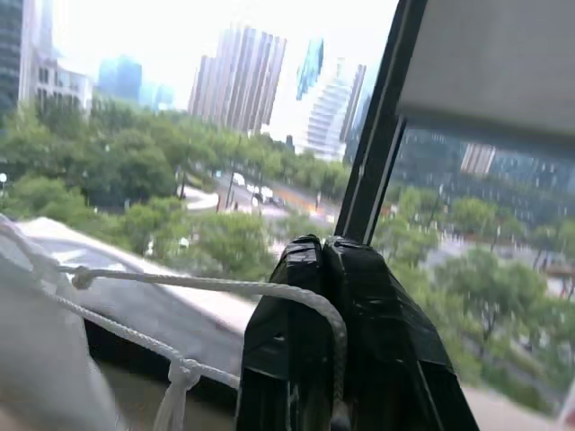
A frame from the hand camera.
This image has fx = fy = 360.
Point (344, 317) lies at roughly 6 cm from the camera.
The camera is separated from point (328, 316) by 6 cm.
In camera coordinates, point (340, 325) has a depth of 6 cm.
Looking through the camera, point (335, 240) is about 9 cm away.
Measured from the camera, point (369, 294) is 7 cm away.
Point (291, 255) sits 8 cm from the camera.
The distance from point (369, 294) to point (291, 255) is 2 cm.
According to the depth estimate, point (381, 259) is 8 cm from the camera.
